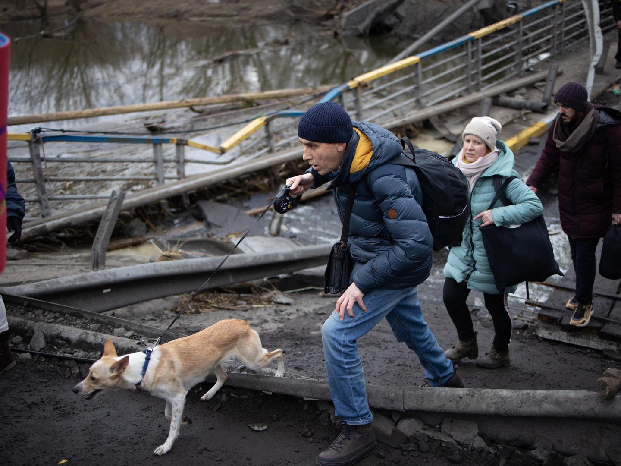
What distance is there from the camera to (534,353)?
16.0 feet

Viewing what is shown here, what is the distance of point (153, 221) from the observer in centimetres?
826

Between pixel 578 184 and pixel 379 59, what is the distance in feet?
53.9

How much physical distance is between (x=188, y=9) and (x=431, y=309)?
80.5 ft

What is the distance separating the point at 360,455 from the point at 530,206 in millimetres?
2004

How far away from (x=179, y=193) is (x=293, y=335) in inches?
143

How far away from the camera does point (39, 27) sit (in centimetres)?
2476

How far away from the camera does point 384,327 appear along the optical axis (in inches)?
220

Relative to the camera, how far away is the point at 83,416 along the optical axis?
12.0 feet

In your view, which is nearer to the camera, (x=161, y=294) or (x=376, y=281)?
(x=376, y=281)

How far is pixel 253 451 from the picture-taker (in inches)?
131

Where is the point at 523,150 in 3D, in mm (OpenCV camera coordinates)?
(3348, -1290, 8876)

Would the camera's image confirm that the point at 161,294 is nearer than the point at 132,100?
Yes

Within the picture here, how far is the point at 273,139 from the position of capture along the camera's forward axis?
31.0ft

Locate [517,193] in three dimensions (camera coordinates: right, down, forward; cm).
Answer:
(144, -27, 394)

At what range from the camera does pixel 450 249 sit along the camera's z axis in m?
4.40

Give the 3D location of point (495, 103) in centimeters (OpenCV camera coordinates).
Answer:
(340, -237, 1038)

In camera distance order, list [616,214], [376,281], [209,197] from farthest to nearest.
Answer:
[209,197] > [616,214] > [376,281]

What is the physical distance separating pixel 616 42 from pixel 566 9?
2119 millimetres

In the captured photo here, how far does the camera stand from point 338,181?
304 centimetres

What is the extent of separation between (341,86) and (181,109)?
6366mm

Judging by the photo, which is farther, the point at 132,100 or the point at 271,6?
the point at 271,6

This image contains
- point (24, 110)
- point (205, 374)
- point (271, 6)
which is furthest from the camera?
point (271, 6)
